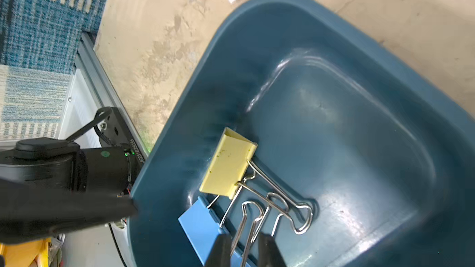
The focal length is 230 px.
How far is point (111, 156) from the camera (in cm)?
30.4
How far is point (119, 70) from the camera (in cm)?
37.9
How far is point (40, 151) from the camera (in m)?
0.230
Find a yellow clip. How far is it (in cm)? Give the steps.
Position in the image: (234, 151)
Edge pixels: (216, 194), (241, 135)
Size in pixels = √((241 - 216)² + (194 - 135)²) = 64 px
Actual size ≈ 5.3 cm
Distance from the camera = focal length · actual size / size in pixels = 230 · 5.3 / 64 = 19.0 cm
